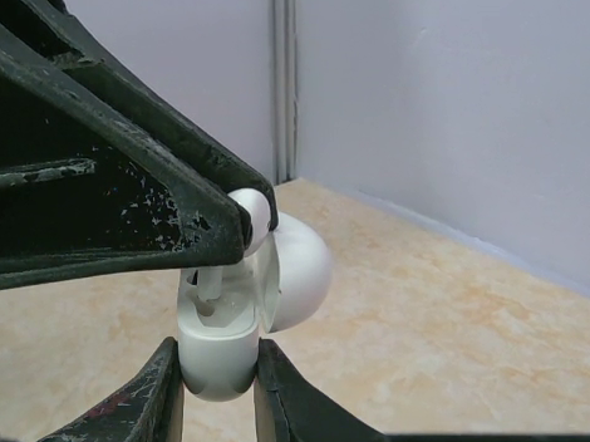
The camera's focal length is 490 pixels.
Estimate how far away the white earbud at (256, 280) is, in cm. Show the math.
True size ≈ 5.1 cm
Edges: (189, 388), (295, 219)
Size in pixels = √((295 − 189)² + (388 − 219)²) = 199 px
Distance from the camera = focal length × true size ÷ size in pixels = 490 × 5.1 ÷ 199 = 12.6 cm
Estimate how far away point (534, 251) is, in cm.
60.3
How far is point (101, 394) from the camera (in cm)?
46.7
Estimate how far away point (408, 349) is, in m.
0.494
